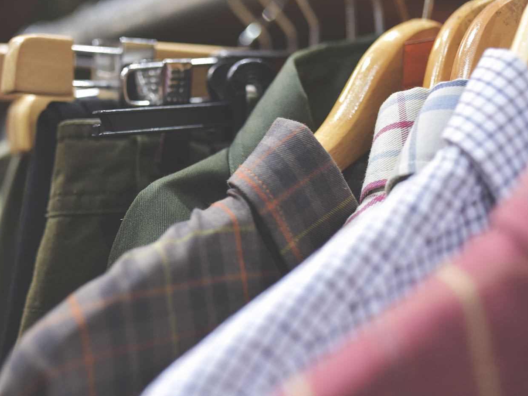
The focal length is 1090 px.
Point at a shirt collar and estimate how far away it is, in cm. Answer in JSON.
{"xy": [497, 119], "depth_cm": 53.7}
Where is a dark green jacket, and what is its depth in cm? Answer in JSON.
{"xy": [212, 173], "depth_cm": 68.7}
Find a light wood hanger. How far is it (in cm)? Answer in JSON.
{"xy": [59, 63], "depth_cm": 74.5}
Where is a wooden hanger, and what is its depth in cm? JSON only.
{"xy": [373, 82], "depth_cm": 68.3}
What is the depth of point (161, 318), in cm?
57.0
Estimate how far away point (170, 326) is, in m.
0.571
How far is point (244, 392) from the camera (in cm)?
48.6
